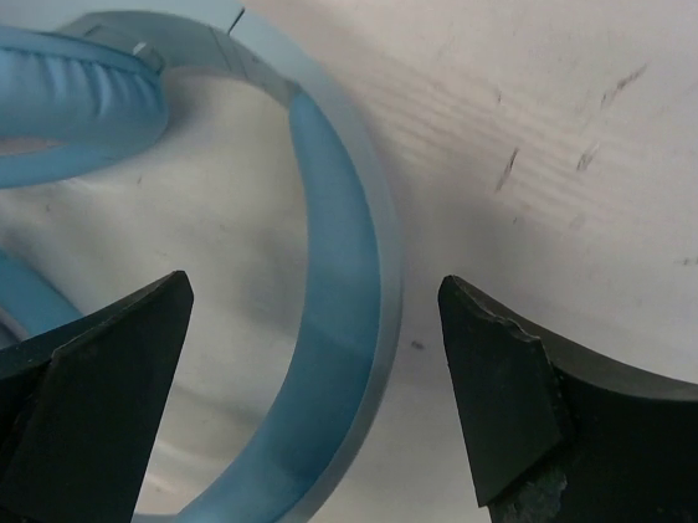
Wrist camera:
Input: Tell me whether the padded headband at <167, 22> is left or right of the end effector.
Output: left
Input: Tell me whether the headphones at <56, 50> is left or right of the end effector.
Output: left
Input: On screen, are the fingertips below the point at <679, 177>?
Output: yes
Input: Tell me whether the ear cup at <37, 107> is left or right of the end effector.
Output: left
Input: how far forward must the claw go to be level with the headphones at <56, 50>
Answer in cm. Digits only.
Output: 3.3
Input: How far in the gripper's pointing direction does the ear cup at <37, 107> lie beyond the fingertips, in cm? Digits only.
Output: 2.1
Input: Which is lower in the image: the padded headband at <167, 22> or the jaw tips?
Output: the jaw tips
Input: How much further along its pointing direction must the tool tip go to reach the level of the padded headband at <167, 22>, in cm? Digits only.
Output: 5.4
